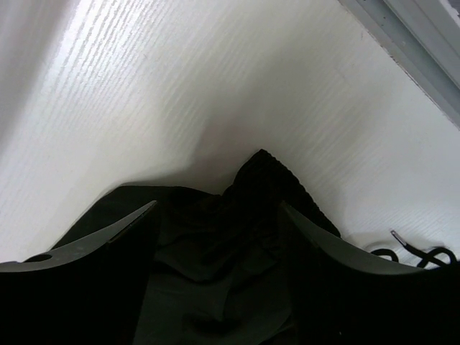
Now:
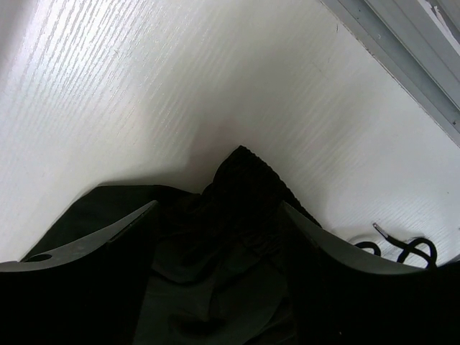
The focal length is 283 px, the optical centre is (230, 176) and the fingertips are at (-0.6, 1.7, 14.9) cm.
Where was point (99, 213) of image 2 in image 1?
[120, 212]
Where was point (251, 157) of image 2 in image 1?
[271, 160]
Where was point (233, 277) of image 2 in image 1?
[250, 278]
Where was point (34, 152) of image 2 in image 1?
[63, 150]
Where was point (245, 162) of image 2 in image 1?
[265, 166]
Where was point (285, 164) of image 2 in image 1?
[305, 169]
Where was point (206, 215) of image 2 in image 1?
[227, 216]
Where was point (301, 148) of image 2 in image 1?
[321, 153]
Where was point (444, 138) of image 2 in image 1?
out of view
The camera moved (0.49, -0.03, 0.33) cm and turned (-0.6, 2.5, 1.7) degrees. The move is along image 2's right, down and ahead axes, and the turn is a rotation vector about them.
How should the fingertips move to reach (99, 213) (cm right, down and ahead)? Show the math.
Same point in image 1: (120, 212)
Lens distortion: small
Corrected for the turn = (120, 212) rotated by (0.6, -2.5, -1.7) degrees = (107, 213)
Shift in x = 107 - 99 = 8 px, too small to triangulate
Depth ≈ 17.7 cm
Right of the camera = (x - centre x) * depth / focal length = (99 - 230) * 17.7 / 283 = -8.2 cm
Down from the camera = (y - centre y) * depth / focal length = (213 - 176) * 17.7 / 283 = 2.3 cm
Offset = (right, down, depth) - fingertips = (-8.2, 2.3, 17.7) - (-0.6, 1.7, 14.9) = (-7.6, 0.6, 2.8) cm
Between the fingers? no
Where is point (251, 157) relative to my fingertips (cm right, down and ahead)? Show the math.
Same point in image 1: (271, 160)
Lens distortion: small
Corrected for the turn = (271, 160) rotated by (0.6, -2.5, -1.7) degrees = (258, 156)
Shift in x = 258 - 251 = 7 px, too small to triangulate
Depth ≈ 17.0 cm
Right of the camera = (x - centre x) * depth / focal length = (251 - 230) * 17.0 / 283 = 1.3 cm
Down from the camera = (y - centre y) * depth / focal length = (157 - 176) * 17.0 / 283 = -1.1 cm
Offset = (right, down, depth) - fingertips = (1.3, -1.1, 17.0) - (-0.6, 1.7, 14.9) = (1.9, -2.8, 2.1) cm
Between the fingers? no
